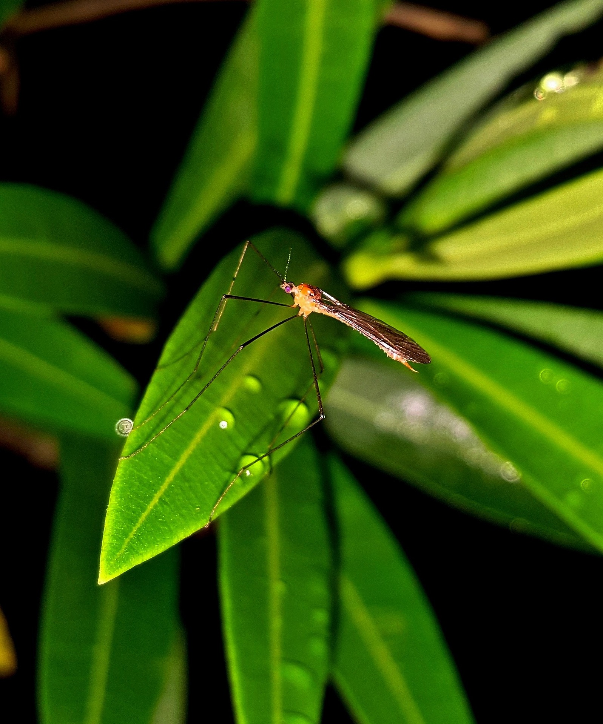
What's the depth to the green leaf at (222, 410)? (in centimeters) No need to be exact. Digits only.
10

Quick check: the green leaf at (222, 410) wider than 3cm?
no

